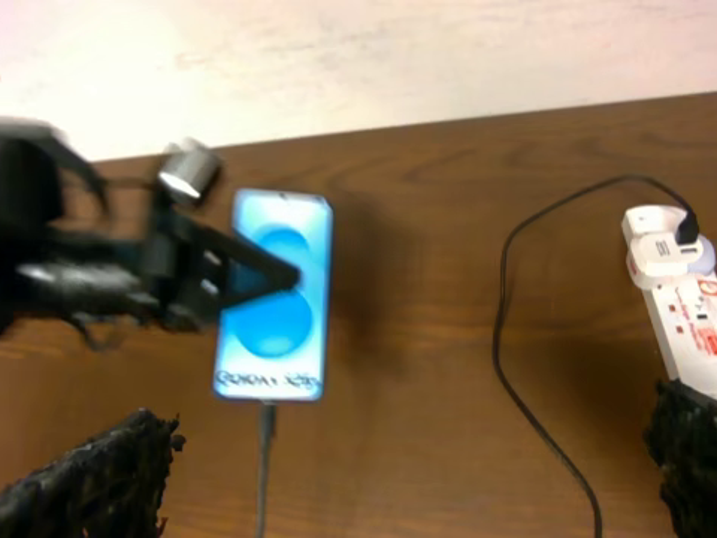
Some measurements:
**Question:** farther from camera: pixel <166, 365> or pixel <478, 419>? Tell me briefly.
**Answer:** Pixel <166, 365>, I'd say.

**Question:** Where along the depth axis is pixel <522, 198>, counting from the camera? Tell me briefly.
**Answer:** Pixel <522, 198> sits about 56.6 cm away.

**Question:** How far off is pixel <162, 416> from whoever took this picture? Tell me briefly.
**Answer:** That's 51.7 cm.

